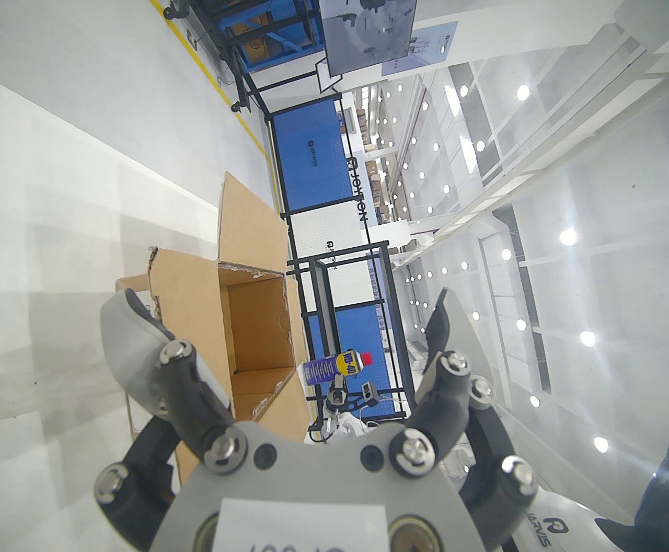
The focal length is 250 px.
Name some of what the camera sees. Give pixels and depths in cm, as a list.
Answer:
- box [246, 314]: 62.1 cm

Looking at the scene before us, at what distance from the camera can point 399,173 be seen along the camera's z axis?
578.7 cm

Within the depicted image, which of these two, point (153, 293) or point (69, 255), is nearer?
point (153, 293)

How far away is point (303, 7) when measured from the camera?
79.41 inches

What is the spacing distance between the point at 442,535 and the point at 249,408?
40.8 centimetres

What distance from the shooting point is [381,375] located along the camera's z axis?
3.213 m

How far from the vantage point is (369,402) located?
2.353 ft

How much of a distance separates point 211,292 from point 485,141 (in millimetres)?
5407

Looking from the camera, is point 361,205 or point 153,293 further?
point 361,205

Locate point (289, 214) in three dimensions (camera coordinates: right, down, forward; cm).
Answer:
(-41.8, -92.0, 349.3)

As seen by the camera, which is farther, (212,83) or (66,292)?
(212,83)

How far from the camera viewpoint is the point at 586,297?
10.797ft

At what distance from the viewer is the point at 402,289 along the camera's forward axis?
19.986 ft

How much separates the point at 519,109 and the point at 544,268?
2.486 m

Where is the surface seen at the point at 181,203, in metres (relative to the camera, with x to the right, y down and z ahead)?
(-0.289, -0.162, 0.515)

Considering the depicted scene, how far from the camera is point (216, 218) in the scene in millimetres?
639

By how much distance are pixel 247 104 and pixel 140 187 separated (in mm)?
2858

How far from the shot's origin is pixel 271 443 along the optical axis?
6.1 centimetres
